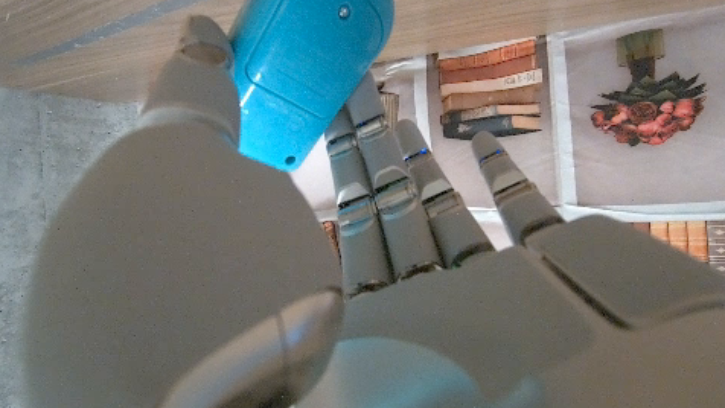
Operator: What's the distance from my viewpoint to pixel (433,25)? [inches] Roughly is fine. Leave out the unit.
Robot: 14
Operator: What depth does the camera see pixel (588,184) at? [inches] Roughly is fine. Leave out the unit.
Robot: 15
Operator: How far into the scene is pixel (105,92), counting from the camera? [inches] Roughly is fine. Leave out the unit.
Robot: 27
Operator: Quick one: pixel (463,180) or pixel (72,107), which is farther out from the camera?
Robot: pixel (72,107)
